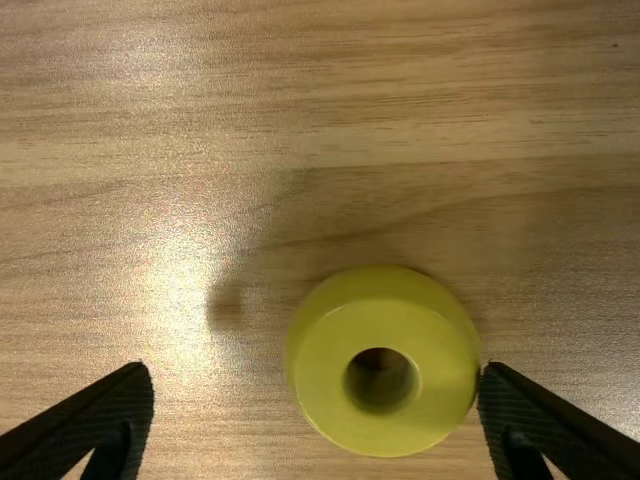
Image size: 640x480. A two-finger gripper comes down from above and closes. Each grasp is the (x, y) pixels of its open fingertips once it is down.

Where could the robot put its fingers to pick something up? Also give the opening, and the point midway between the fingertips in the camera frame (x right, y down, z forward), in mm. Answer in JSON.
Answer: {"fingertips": [[250, 352], [510, 336]], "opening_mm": 69, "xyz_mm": [16, 27, 102]}

